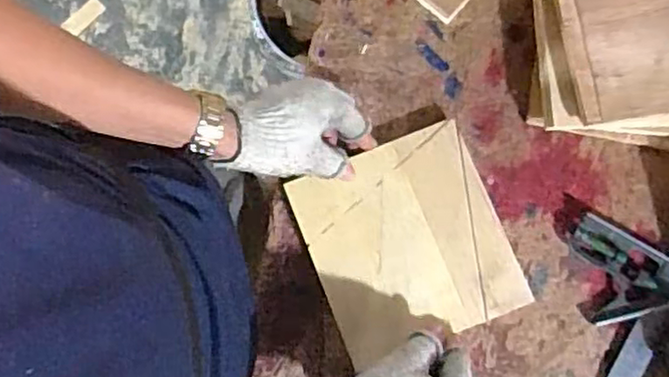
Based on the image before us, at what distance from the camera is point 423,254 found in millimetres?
580

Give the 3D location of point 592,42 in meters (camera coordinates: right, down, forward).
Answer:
(0.213, -0.121, 0.549)

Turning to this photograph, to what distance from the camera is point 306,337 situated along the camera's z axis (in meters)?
0.582

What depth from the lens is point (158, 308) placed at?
382 mm

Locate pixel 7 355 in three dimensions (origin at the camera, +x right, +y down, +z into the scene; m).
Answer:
(-0.128, 0.065, 0.257)

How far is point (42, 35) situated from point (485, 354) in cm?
43.5

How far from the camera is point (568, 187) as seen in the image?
60.0 cm

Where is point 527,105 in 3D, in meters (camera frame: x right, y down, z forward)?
(0.175, -0.076, 0.604)

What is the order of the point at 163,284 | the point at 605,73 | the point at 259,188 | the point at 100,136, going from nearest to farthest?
the point at 163,284 → the point at 100,136 → the point at 605,73 → the point at 259,188

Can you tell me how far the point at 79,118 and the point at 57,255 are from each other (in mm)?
172

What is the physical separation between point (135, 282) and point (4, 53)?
173mm

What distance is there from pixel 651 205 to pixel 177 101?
1.365 ft

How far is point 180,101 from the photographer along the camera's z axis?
47.4 cm

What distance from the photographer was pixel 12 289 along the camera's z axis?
27.3 centimetres

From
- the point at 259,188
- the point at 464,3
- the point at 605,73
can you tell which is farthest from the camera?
the point at 259,188

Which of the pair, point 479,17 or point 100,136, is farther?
point 479,17

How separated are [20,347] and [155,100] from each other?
237mm

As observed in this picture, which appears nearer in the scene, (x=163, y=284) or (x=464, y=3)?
(x=163, y=284)

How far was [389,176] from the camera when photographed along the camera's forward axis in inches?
22.89

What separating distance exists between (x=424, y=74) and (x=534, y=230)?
0.567ft

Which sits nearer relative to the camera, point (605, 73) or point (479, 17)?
point (605, 73)

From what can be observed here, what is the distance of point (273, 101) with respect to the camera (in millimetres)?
515

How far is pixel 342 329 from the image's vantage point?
1.900 feet
